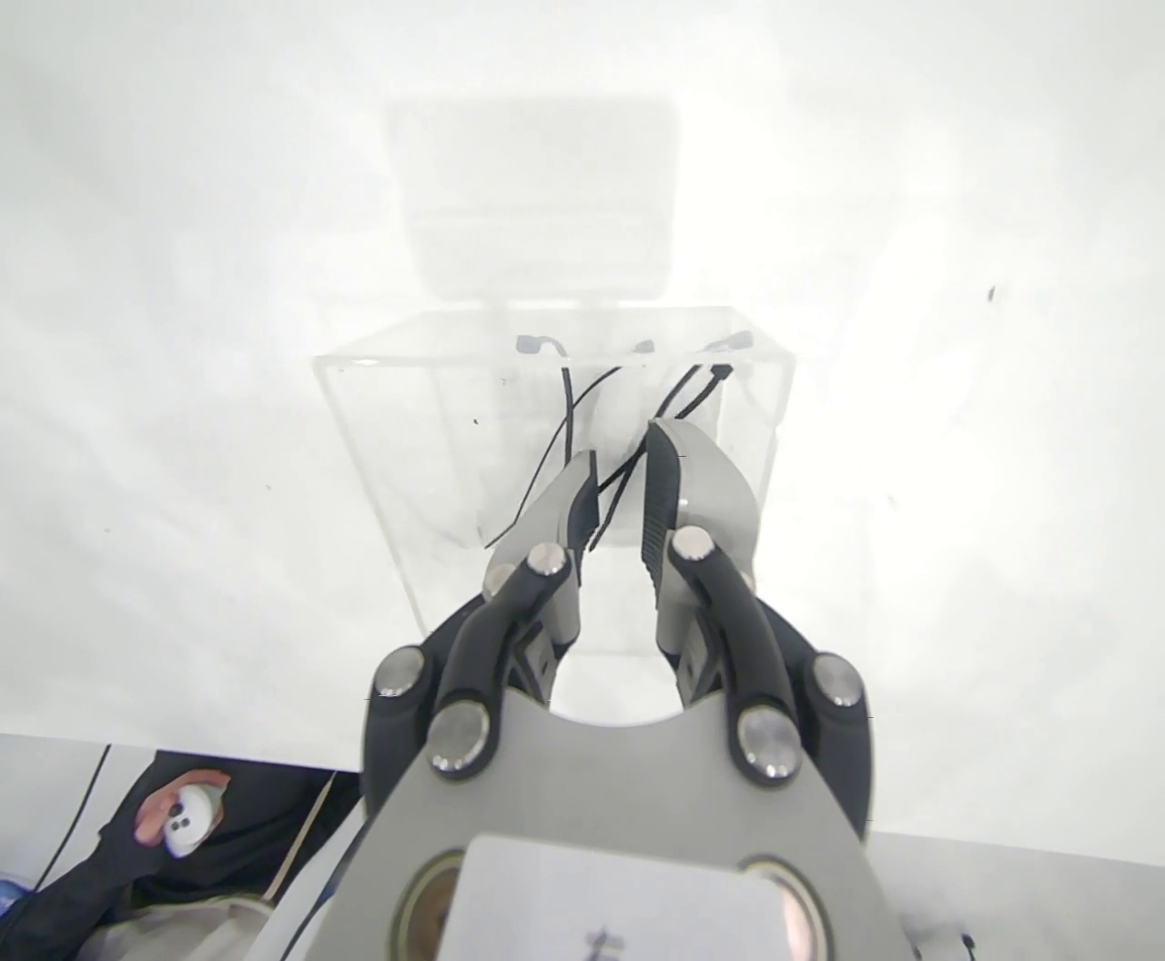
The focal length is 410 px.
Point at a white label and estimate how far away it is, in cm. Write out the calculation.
Position in the image: (528, 899)
Opposite edges: (454, 898), (780, 898)
Size in the image = 780 - 454 = 326 px
Physical size ~ 3.4 cm
Distance from the camera = focal length * physical size / size in the image = 410 * 3.4 / 326 = 4.3 cm
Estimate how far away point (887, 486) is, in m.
0.137
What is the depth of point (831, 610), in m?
0.168
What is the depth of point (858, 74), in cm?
8.5
